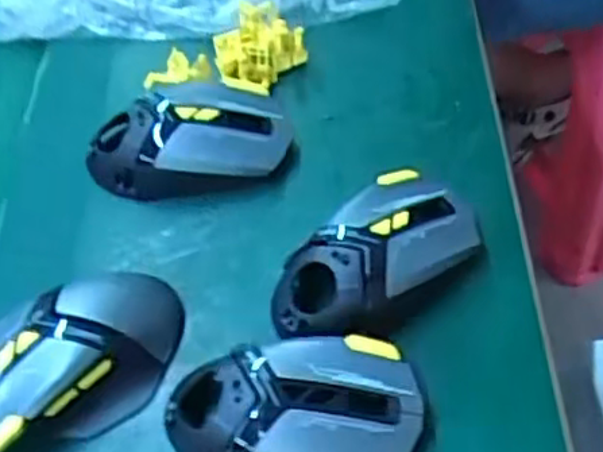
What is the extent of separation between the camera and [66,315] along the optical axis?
0.407m

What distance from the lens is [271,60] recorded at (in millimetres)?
527

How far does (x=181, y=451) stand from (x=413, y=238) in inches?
5.88

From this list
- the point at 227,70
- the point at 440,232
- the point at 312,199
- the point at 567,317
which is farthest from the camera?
the point at 567,317

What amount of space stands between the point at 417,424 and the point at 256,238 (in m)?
0.149

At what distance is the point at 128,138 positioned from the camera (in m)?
0.478

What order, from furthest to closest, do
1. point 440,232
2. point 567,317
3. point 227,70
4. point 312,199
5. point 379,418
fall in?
point 567,317 → point 227,70 → point 312,199 → point 440,232 → point 379,418

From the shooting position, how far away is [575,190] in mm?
1143

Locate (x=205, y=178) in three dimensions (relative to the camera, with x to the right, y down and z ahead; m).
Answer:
(-0.054, -0.028, 0.472)

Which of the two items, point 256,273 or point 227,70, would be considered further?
point 227,70

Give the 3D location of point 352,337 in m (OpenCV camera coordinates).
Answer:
(0.025, 0.053, 0.381)

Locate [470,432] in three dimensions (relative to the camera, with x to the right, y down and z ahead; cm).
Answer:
(8.0, 9.7, 37.4)

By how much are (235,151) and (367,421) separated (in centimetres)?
18.0

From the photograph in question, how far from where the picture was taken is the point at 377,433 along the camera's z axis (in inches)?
14.43

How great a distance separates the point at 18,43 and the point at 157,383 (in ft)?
1.024

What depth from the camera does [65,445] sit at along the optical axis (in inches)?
15.96

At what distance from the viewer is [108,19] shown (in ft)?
1.883

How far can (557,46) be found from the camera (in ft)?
3.431

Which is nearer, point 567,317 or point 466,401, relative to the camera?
point 466,401

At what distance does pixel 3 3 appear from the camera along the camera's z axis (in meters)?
0.602

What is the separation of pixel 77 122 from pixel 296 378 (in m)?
0.320

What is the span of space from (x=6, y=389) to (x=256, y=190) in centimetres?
16.7

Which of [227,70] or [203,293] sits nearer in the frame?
[203,293]
